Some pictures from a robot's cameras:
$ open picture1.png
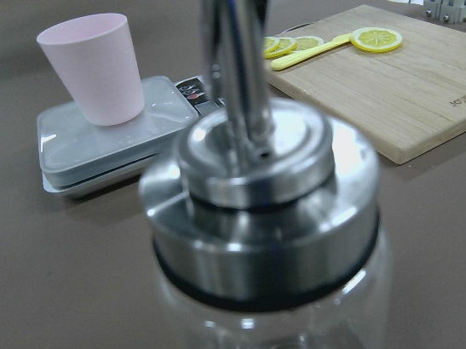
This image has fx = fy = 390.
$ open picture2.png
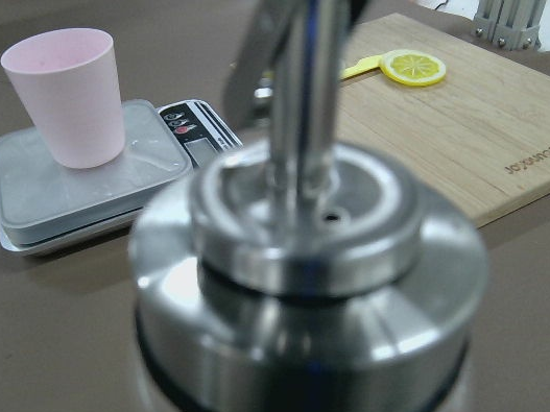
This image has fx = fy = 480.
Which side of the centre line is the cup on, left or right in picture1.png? Left
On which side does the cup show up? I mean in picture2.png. Left
